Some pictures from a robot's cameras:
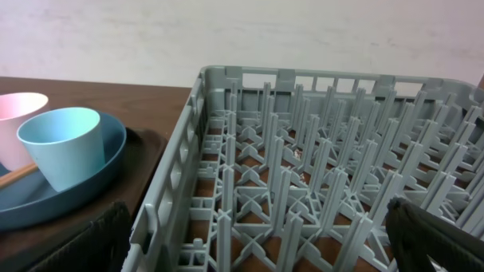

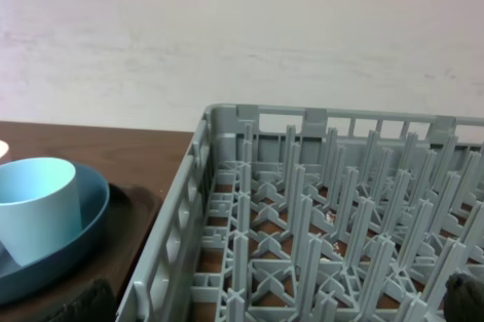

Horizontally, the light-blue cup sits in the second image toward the left.
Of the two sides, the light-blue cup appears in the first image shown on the left.
